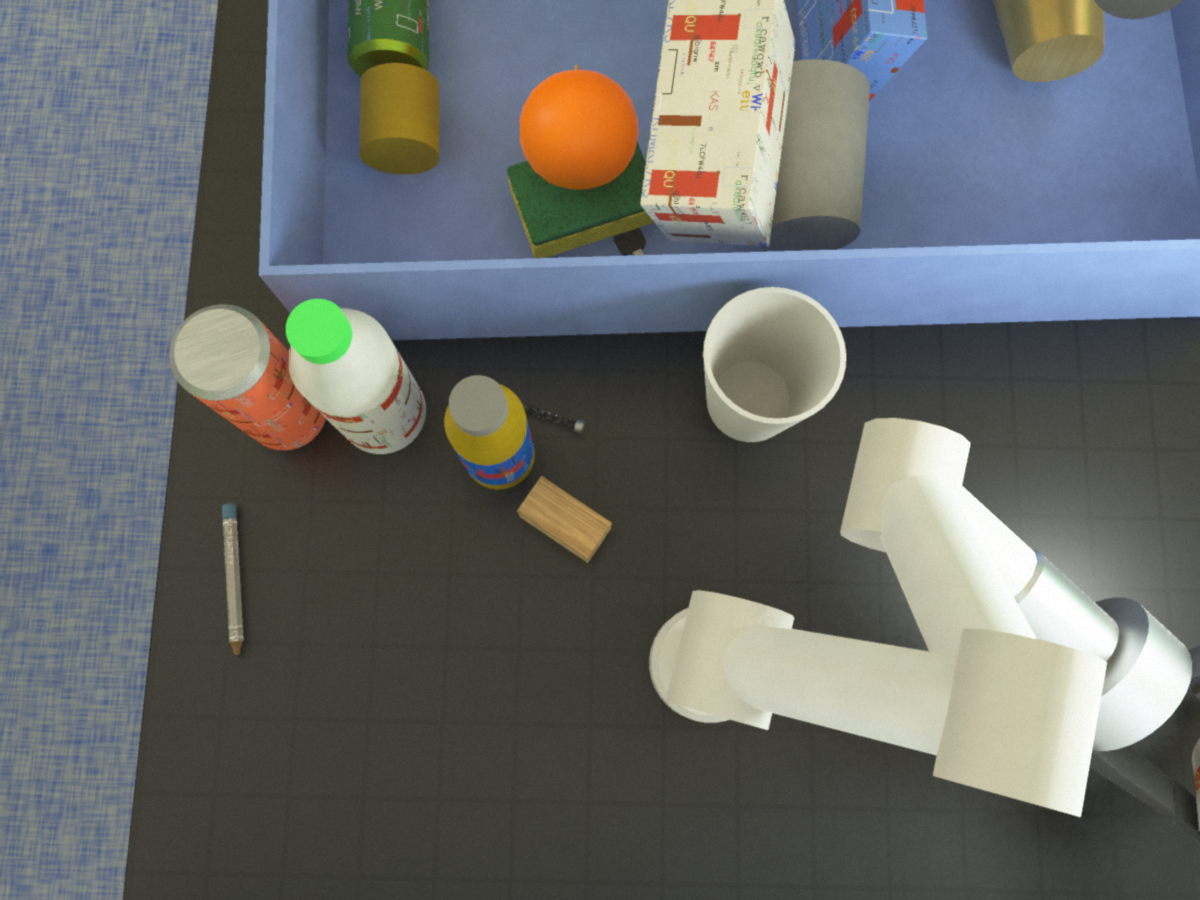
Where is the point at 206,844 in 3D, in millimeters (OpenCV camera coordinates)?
(-234, 235, 645)

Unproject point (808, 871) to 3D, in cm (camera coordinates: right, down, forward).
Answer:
(12.4, 25.0, 64.3)

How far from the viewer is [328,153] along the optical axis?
735 mm

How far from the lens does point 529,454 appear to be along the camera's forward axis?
0.659m

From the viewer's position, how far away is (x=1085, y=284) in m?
0.649

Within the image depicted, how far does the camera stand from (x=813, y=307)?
61.2 centimetres

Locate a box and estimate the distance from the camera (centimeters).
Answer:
[719, 120], 58.7 centimeters

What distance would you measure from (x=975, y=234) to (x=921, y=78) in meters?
0.119

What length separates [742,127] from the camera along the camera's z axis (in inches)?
22.95

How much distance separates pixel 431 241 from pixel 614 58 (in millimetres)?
183

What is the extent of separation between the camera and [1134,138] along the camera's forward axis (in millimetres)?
740

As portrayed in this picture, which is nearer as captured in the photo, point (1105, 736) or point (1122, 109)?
point (1105, 736)

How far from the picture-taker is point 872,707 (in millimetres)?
440

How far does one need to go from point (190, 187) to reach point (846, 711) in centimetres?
146.1

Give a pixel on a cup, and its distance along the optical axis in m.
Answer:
(821, 158), 0.647 m

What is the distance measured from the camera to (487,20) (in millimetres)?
756

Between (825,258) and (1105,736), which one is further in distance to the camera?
(825,258)

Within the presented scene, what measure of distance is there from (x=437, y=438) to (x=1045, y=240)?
1.392 feet

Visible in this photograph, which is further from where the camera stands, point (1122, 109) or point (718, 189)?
point (1122, 109)
